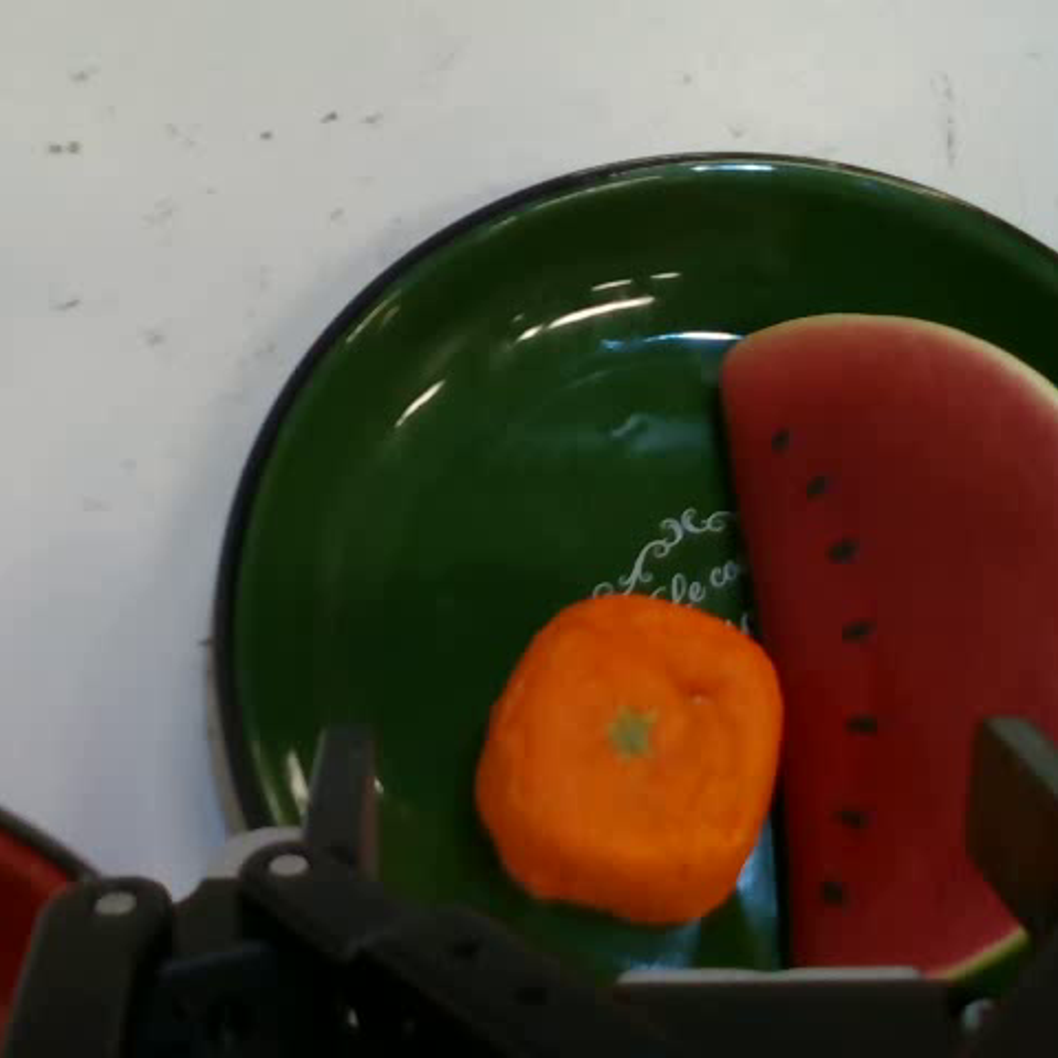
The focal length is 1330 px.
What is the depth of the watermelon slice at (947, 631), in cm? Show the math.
Actual span ~ 13.3 cm
Endpoints: (908, 319), (988, 958)
Apparent span = sqrt((988 - 908)**2 + (958 - 319)**2) = 644 px
Distance from the camera = focal length * actual span / apparent span = 1330 * 13.3 / 644 = 27.5 cm
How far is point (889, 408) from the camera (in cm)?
28.9
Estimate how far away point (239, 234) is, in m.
0.350
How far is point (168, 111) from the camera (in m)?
0.365
